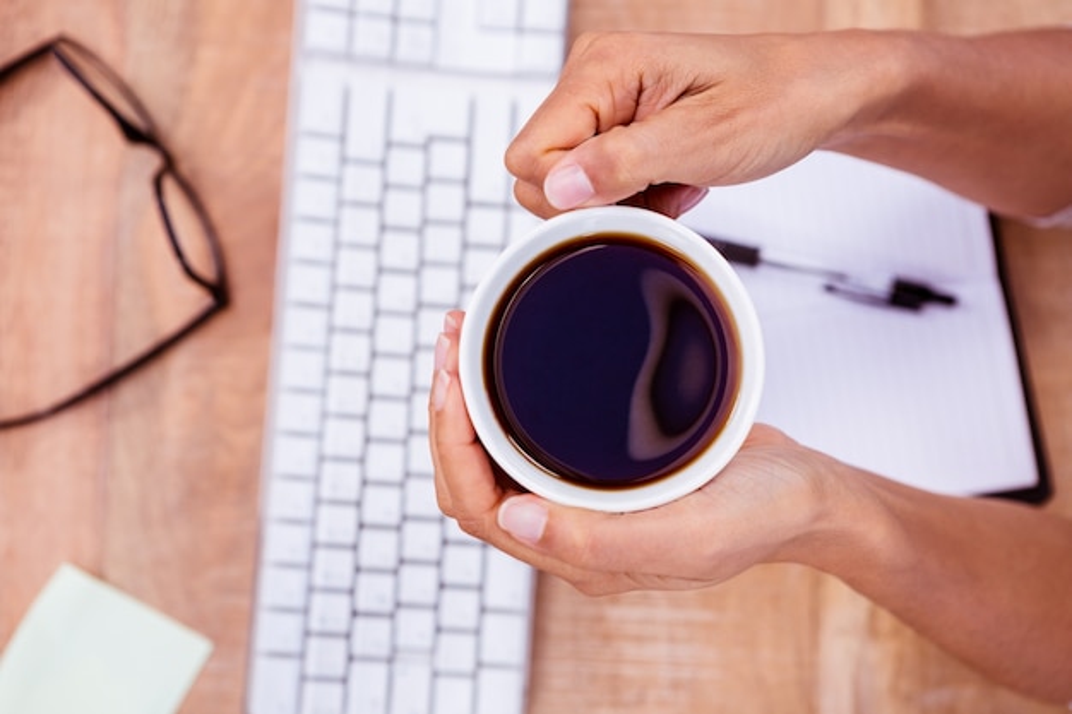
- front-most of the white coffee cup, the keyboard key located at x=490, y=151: The white coffee cup
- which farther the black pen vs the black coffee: The black pen
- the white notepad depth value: 586 mm
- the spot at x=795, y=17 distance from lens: 599 mm
